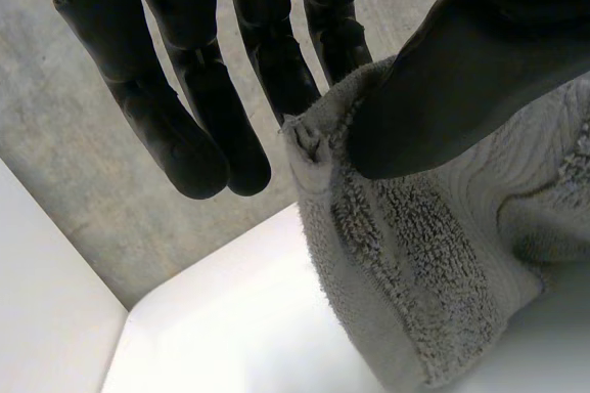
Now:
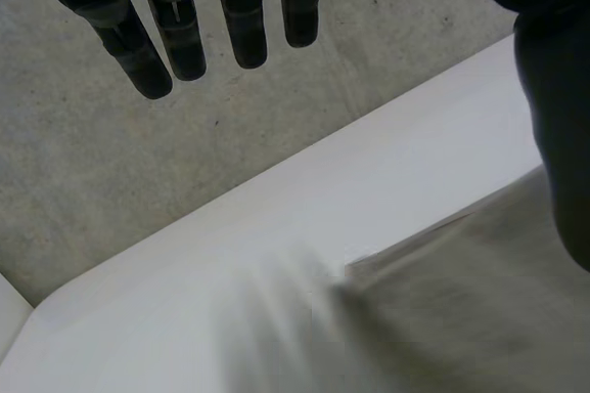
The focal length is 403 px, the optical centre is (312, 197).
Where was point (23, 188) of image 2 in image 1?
[118, 199]
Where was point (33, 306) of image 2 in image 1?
[127, 309]
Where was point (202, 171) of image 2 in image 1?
[278, 178]
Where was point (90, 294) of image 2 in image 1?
[184, 296]
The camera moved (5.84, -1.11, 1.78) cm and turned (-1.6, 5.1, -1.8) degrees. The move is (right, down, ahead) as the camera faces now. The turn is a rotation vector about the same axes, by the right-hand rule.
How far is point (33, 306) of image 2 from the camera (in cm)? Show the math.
In image 1: (127, 309)
Lens distortion: small
Without the rotation = (127, 309) rotated by (1.6, -5.1, 1.8) degrees = (80, 295)
Disparity in x = 80 − 33 = 47 px
Pixels from centre = 80 − 312 = -232 px
Depth = (focal length × move right − pixels from centre × move ahead) / disparity = (403 × 5.84 − (-232) × 1.78) / 47 = (2353.52 − (-412.96)) / 47 = 2766.48 / 47 = 58.9 cm
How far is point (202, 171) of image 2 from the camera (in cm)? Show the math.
In image 1: (278, 178)
Lens distortion: small
Without the rotation = (278, 178) rotated by (1.6, -5.1, 1.8) degrees = (242, 165)
Disparity in x = 242 − 202 = 40 px
Pixels from centre = 242 − 312 = -70 px
Depth = (focal length × move right − pixels from centre × move ahead) / disparity = (403 × 5.84 − (-70) × 1.78) / 40 = (2353.52 − (-124.6)) / 40 = 2478.12 / 40 = 62.0 cm
